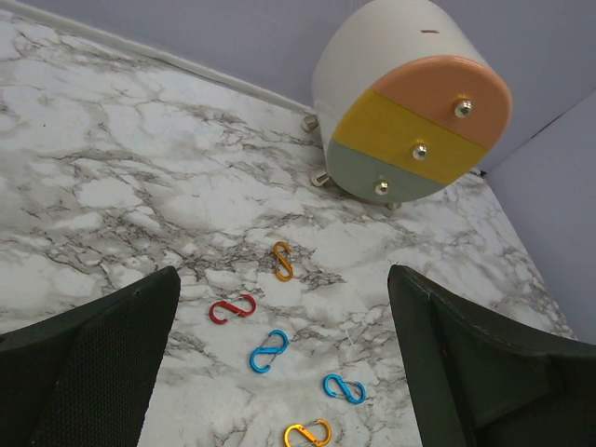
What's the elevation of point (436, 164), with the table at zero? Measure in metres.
~0.124 m.
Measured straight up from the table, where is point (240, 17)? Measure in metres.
~0.095 m.
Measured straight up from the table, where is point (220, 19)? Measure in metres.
~0.079 m.
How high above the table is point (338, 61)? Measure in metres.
~0.143 m.
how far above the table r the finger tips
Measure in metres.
~0.217 m.
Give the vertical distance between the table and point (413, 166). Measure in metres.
~0.107 m.
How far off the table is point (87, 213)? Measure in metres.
~0.000 m.
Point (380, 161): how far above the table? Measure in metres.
~0.094 m.
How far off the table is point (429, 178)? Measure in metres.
~0.098 m.
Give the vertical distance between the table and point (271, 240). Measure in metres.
~0.000 m.
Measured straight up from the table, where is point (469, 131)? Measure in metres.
~0.186 m.
